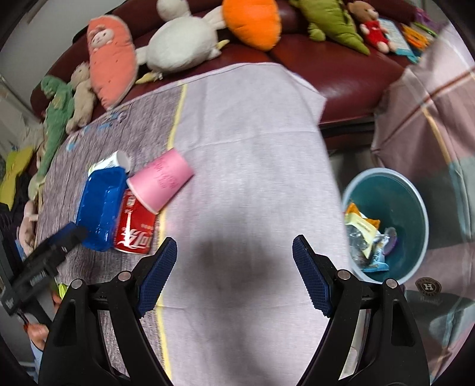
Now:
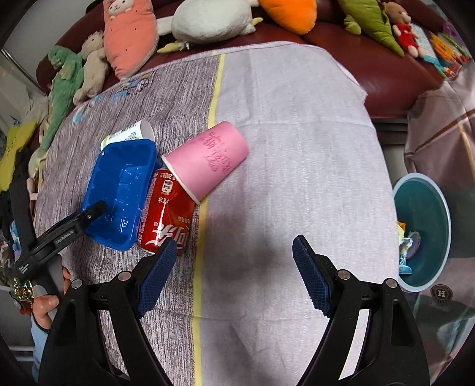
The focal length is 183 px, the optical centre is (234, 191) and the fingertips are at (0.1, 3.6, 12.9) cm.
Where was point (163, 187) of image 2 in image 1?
[128, 202]
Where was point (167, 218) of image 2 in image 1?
[132, 224]
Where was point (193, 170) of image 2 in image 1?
[147, 188]
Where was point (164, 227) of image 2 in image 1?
[129, 231]
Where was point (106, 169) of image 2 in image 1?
[93, 192]
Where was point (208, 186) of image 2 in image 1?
[161, 199]
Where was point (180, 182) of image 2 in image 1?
[138, 198]
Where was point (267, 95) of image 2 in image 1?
[216, 118]
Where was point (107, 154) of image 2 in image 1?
[92, 179]
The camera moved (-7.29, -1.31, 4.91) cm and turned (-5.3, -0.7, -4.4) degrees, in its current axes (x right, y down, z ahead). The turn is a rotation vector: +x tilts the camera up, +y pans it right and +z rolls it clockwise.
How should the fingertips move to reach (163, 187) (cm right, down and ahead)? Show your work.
Same point in image 1: (128, 202)
Lens distortion: too large to triangulate
Estimated depth ≈ 18.1 cm
Right of the camera ≈ -7.4 cm
Down from the camera ≈ -0.4 cm
Offset = (right, down, depth) - fingertips = (-7.4, -0.4, 18.1) - (0.1, 3.6, 12.9) = (-7.5, -4.0, 5.2) cm
Between the fingers? no
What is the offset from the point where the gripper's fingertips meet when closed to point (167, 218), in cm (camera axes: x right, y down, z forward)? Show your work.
Same point in image 1: (132, 224)
Lens distortion: too large to triangulate
Estimated depth ≈ 17.6 cm
Right of the camera ≈ -6.8 cm
Down from the camera ≈ 2.7 cm
Offset = (right, down, depth) - fingertips = (-6.8, 2.7, 17.6) - (0.1, 3.6, 12.9) = (-6.9, -0.9, 4.7) cm
Between the fingers? no
